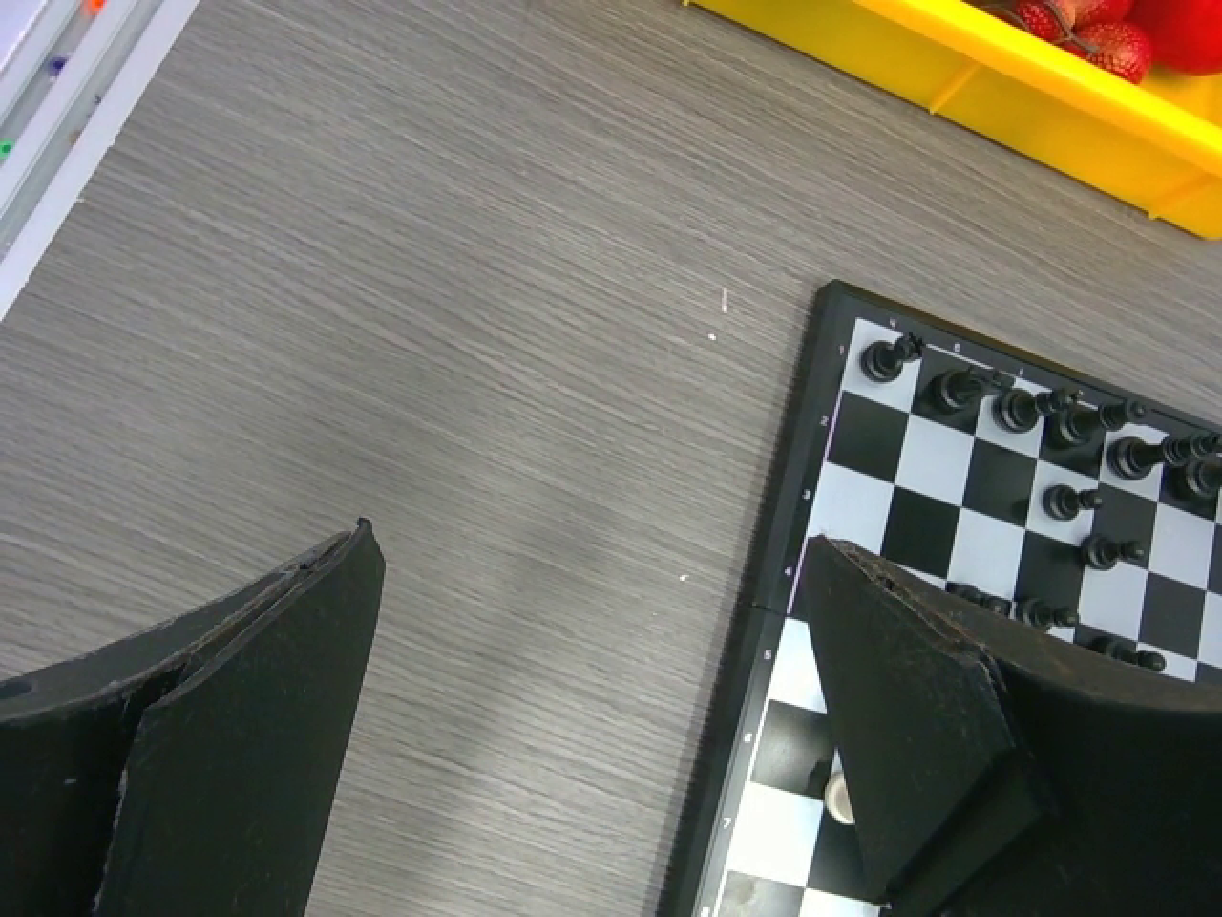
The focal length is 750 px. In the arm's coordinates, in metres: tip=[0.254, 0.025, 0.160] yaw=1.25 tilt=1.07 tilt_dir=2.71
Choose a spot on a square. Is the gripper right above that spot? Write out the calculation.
Square: pixel (923, 524)
Where the gripper would land: (527, 577)
Gap right in the picture ≈ 0.159 m
Gap up in the picture ≈ 0.020 m
Picture right, in the arm's axes = (cos(yaw), sin(yaw)) = (cos(1.25), sin(1.25)) = (0.315, 0.949)
Picture up, in the arm's axes = (-sin(yaw), cos(yaw)) = (-0.949, 0.315)
Move = gap right × picture right + gap up × picture up = 0.159 × (0.315, 0.949) + 0.020 × (-0.949, 0.315) = (0.031, 0.157) m
New position = tip + move = (0.254, 0.025) + (0.031, 0.157) = (0.285, 0.182) m
Distance to move = √(0.031² + 0.157²) = 0.160 m
Lined up (within 0.02 m)? 0.160 ≥ 0.02, so no
